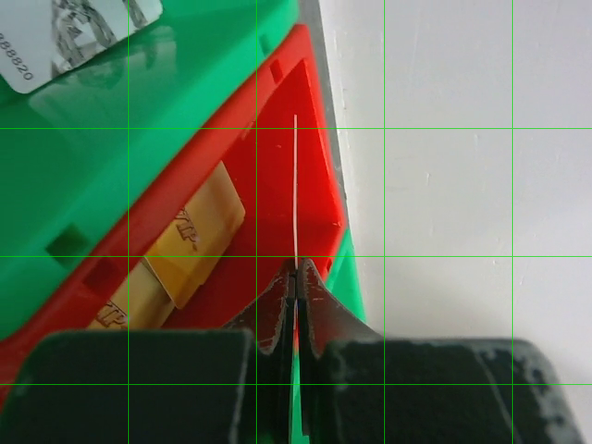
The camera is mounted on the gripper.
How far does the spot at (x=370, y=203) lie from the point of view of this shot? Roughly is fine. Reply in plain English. The camera is separated from the spot at (x=370, y=203) by 0.51m.
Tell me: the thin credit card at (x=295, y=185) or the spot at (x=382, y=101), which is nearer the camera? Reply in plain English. Of the thin credit card at (x=295, y=185) and the spot at (x=382, y=101), the lower depth value goes to the thin credit card at (x=295, y=185).
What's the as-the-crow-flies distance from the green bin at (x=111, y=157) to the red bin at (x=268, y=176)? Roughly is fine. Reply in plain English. From the green bin at (x=111, y=157) to the red bin at (x=268, y=176) it is 0.13m.
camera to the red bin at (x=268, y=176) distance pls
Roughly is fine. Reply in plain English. The z-distance from the camera to the red bin at (x=268, y=176) is 0.20m.
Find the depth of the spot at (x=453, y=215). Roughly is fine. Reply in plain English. The scene depth at the spot at (x=453, y=215) is 0.48m.
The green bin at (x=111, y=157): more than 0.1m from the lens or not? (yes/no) no
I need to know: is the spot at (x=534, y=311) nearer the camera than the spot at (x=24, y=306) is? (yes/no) no
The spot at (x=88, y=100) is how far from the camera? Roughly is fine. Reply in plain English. The spot at (x=88, y=100) sits 0.10m from the camera.
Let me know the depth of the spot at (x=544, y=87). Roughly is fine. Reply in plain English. The range from the camera to the spot at (x=544, y=87) is 0.35m.
